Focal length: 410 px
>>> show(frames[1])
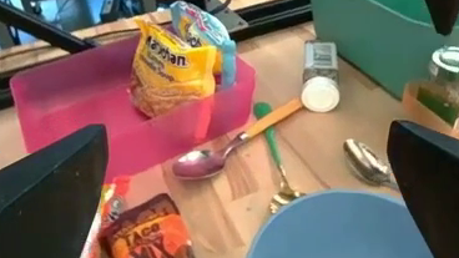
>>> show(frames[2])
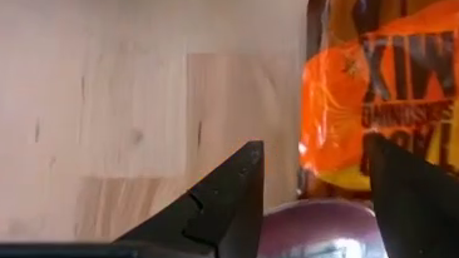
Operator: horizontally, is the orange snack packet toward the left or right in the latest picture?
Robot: Right.
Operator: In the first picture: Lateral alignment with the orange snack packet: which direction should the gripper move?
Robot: Left.
